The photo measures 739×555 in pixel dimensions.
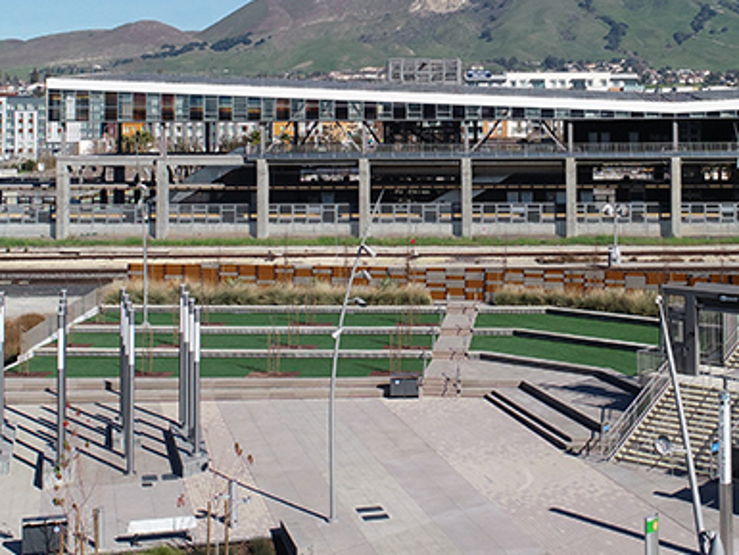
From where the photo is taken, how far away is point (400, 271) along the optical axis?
58.7 metres

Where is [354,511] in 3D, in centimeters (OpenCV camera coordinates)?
(-27, 429, 2561)

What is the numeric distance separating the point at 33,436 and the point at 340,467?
8114 millimetres

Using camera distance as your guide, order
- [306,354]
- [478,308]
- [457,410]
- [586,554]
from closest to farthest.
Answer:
[586,554]
[457,410]
[306,354]
[478,308]

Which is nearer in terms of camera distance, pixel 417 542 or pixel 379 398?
pixel 417 542

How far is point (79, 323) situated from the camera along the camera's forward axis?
163 ft

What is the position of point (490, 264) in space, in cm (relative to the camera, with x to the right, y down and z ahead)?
(556, -61, 6385)

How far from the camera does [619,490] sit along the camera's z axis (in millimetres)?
27038

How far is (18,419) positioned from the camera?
35141 millimetres

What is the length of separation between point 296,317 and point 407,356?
369 inches

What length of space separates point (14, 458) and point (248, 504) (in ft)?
22.8

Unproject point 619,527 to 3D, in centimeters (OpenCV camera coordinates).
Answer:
(440, 440, 2442)

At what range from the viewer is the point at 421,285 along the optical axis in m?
55.1

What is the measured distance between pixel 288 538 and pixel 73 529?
3713mm

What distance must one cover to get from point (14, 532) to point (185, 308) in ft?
21.0

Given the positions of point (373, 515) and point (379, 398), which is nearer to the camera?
point (373, 515)

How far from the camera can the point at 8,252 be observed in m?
73.1

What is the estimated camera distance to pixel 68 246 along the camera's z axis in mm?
77194

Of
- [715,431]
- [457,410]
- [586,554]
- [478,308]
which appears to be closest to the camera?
[586,554]

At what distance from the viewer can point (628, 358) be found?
4059 cm

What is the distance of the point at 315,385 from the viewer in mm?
38077

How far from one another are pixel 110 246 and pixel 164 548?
2148 inches

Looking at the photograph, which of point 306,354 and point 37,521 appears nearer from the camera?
point 37,521
